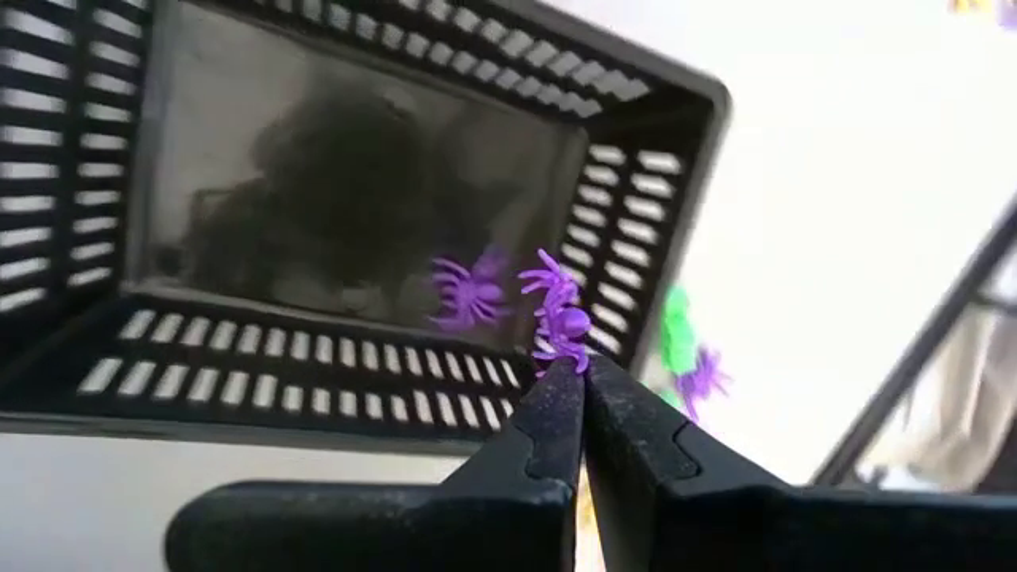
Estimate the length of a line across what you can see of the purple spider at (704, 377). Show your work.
Physical size: about 2.6 cm
Edge pixels: (681, 401), (718, 363)
Size in the image = sqrt((718 - 681)^2 + (401 - 363)^2) = 53 px
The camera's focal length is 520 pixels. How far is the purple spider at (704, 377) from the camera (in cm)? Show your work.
Distance from the camera = focal length * physical size / size in the image = 520 * 2.6 / 53 = 25.5 cm
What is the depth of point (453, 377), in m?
0.179
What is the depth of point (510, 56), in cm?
13.9
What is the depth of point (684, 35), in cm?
19.1
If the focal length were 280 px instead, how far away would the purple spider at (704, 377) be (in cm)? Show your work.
Distance from the camera = focal length * physical size / size in the image = 280 * 2.6 / 53 = 13.7 cm
